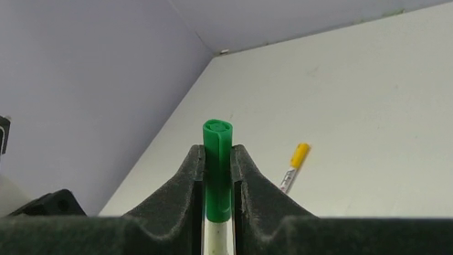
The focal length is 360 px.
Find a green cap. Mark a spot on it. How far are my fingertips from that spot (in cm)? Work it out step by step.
Where the fingertips would meet: pixel (218, 152), depth ≈ 15.0 cm
Green cap: pixel (216, 130), depth ≈ 14.2 cm
Ahead = object depth − fingertip depth = 14.2 − 15.0 = -0.8 cm
Right of the fingertips ≈ -0.1 cm
Down from the fingertips ≈ -1.0 cm
Total distance = √(ahead² + right² + down²) = √((-0.8)² + (-0.1)² + (-1.0)²) = 1.3 cm
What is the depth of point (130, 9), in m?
0.847
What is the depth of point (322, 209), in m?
0.418
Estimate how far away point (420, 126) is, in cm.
41.3
